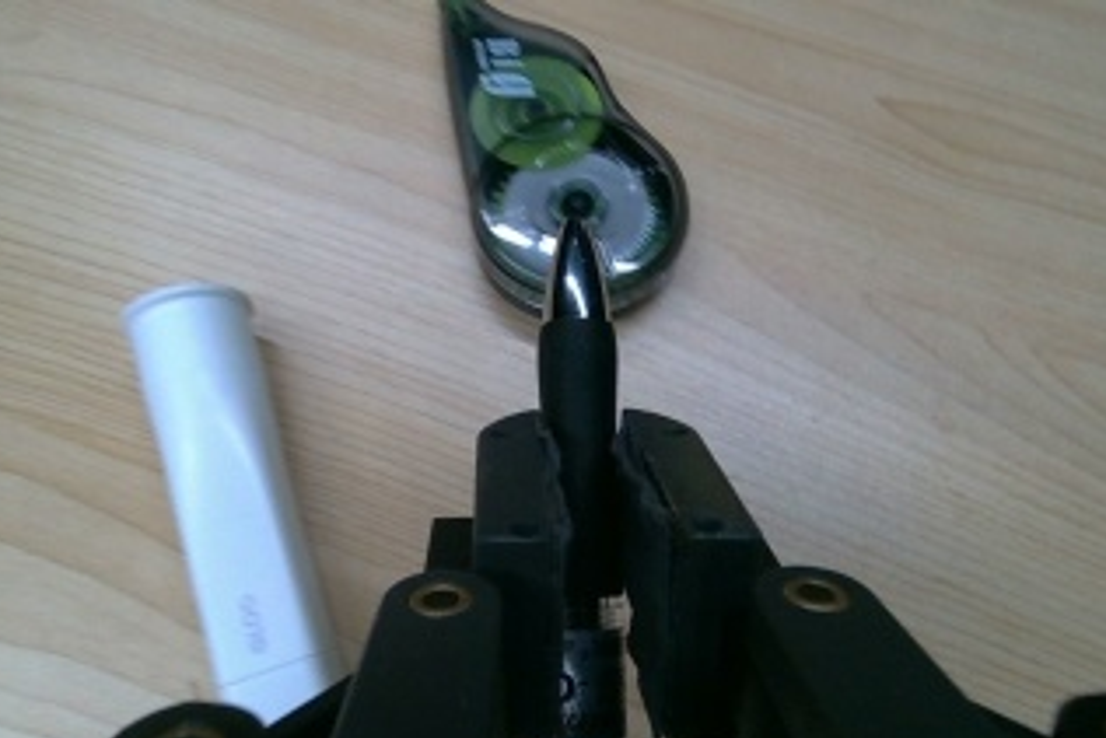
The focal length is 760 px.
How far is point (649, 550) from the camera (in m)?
0.082
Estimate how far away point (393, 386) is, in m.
0.172
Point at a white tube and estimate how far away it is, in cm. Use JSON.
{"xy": [264, 613], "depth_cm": 13.8}
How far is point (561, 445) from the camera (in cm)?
9.8
